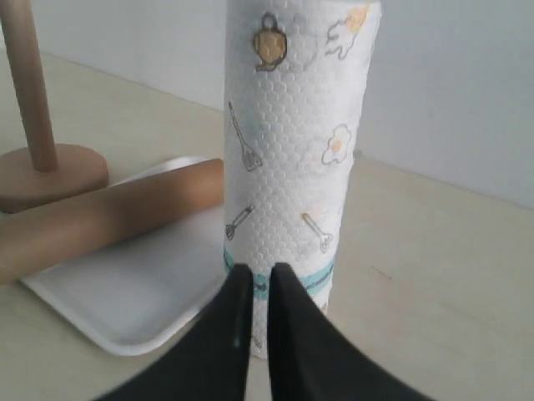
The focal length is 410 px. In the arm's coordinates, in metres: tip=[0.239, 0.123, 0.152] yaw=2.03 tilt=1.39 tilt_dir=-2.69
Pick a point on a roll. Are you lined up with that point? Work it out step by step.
Roll: pixel (296, 141)
Spot straight below the gripper: below the image
Gap right in the image ≈ 0.017 m
Gap up in the image ≈ 0.111 m
Image right, in the arm's axes = (cos(yaw), sin(yaw)) = (cos(2.03), sin(2.03)) = (-0.443, 0.896)
Image up, in the arm's axes = (-sin(yaw), cos(yaw)) = (-0.896, -0.443)
Move = gap right * image right + gap up * image up = 0.017 * (-0.443, 0.896) + 0.111 * (-0.896, -0.443) = (-0.107, -0.034) m
Target = tip + move = (0.239, 0.123) + (-0.107, -0.034) = (0.132, 0.089) m
Distance to move = sqrt((-0.107)^2 + (-0.034)^2) = 0.112 m
Lined up (within 0.02 m)? 0.112 >= 0.02, so no
